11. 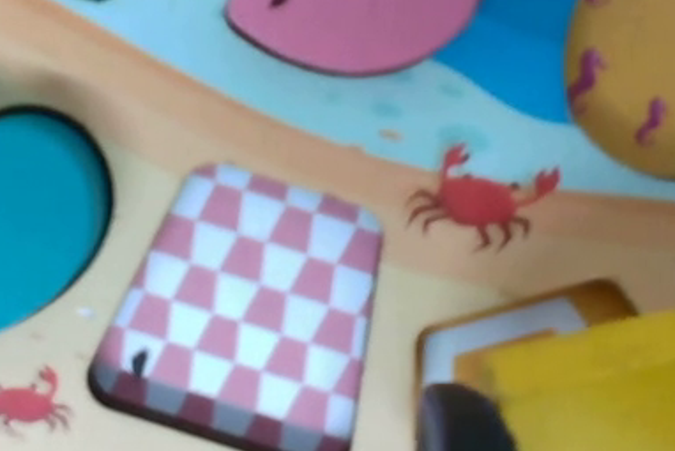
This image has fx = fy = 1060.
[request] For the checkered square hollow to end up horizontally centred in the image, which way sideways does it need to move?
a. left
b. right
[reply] b
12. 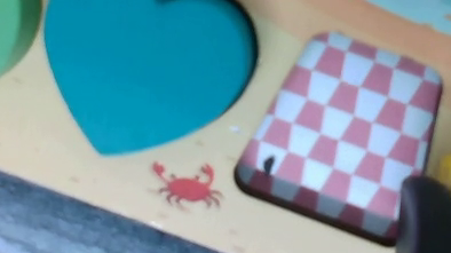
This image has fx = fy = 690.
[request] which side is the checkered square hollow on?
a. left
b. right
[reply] b
